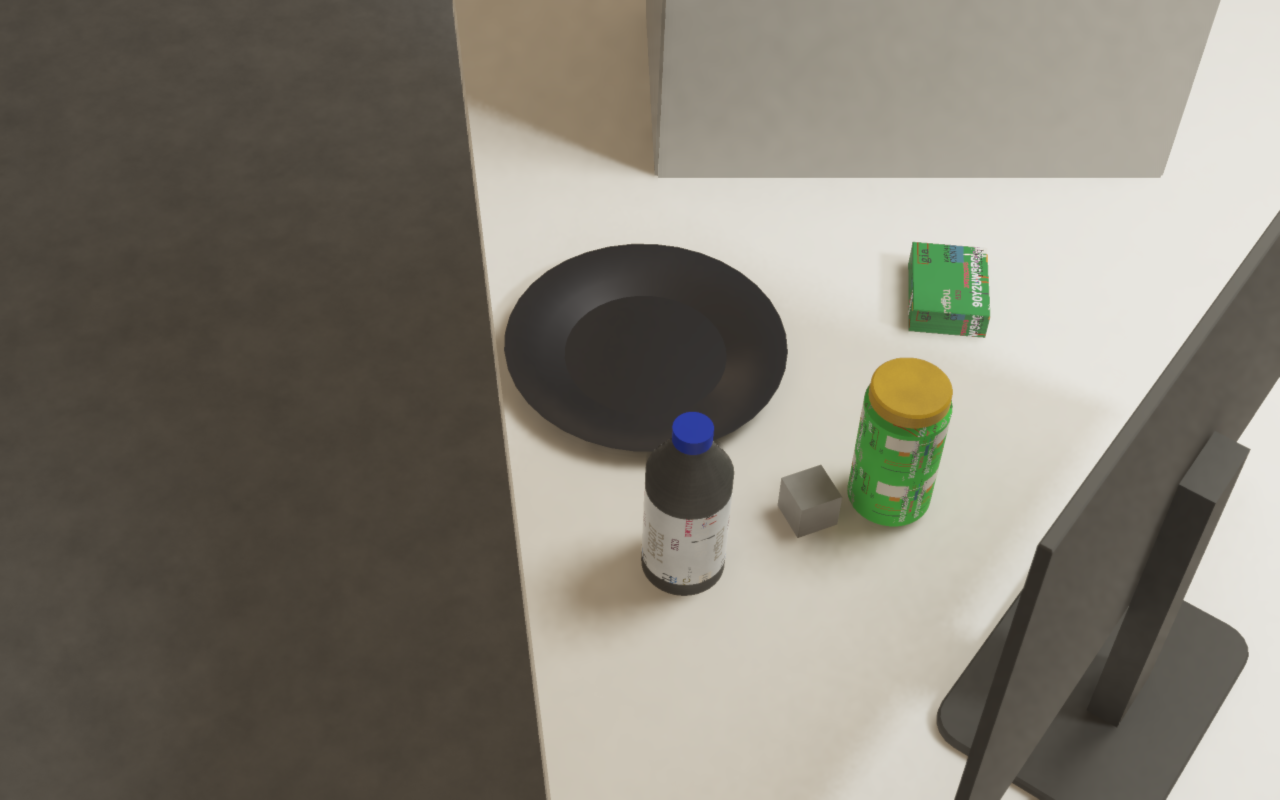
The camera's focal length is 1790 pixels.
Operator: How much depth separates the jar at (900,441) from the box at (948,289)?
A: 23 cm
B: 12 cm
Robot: A
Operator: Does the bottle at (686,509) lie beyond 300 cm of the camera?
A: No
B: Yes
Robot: A
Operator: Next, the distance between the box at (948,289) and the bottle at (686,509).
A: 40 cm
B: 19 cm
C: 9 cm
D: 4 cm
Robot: A
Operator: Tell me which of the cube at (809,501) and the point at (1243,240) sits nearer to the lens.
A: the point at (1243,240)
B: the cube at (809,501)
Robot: B
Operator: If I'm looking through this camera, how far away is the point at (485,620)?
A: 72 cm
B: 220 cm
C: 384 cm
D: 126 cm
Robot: B
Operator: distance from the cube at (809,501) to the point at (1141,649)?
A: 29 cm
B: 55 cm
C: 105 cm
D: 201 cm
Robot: A
